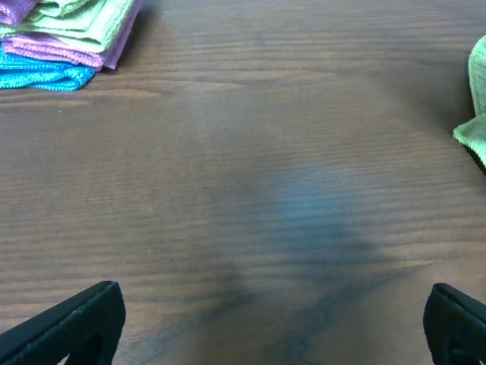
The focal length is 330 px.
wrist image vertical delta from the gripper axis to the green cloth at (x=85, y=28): 6.9 cm up
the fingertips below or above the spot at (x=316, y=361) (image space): above
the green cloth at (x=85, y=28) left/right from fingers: 14.6 cm to the left
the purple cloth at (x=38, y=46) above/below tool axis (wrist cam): 5.7 cm up
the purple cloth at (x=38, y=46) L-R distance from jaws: 18.4 cm to the left
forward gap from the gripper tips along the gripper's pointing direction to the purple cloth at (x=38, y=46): 20.7 cm
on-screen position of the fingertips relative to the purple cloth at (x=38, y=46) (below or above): below
